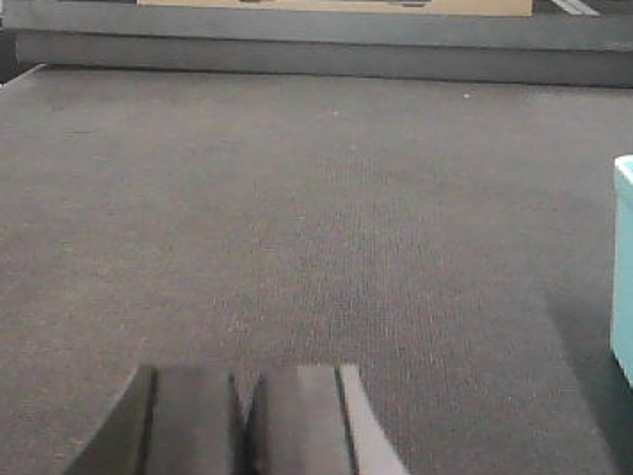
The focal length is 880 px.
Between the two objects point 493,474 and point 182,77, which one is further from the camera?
point 182,77

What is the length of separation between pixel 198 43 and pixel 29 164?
1.263 ft

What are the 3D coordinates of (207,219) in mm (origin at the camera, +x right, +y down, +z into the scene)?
(-78, -12, 618)

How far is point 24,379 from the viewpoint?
16.36 inches

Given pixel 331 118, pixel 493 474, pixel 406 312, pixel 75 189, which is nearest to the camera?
pixel 493 474

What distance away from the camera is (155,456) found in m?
0.090

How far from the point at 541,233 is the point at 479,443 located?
25.3cm

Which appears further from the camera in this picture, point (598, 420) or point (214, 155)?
point (214, 155)

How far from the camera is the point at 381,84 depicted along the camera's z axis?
1009 mm

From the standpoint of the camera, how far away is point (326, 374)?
106mm

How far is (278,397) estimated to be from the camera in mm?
99

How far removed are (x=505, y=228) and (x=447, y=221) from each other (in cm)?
3.9

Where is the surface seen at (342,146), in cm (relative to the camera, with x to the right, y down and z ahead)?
(2.3, -8.2, 78.9)

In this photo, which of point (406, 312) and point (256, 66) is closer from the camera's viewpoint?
point (406, 312)

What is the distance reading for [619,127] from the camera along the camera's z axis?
0.847 metres

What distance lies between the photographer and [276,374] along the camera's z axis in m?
0.103

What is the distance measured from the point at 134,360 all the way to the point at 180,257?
13.0cm

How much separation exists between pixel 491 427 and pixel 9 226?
356mm

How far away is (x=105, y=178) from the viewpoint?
0.691 meters

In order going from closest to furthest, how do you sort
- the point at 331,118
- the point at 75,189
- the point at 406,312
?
the point at 406,312, the point at 75,189, the point at 331,118

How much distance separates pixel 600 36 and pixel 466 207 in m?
0.450

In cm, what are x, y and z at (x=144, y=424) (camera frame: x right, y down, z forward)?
(-1.9, 2.0, 9.5)

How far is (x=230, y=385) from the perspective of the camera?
102 millimetres
